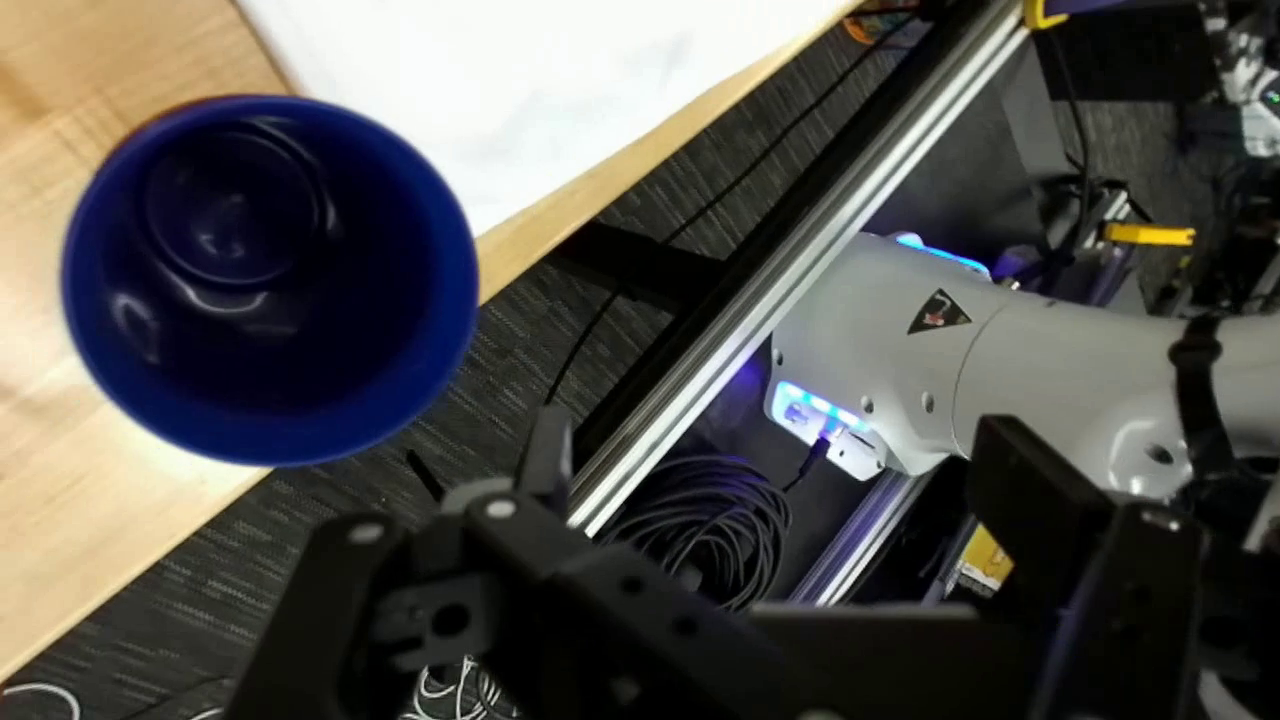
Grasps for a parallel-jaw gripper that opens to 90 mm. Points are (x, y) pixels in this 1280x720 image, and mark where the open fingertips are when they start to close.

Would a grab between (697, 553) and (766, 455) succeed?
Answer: Yes

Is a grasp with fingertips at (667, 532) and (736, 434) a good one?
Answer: No

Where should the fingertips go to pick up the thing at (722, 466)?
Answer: [[701, 549], [763, 460]]

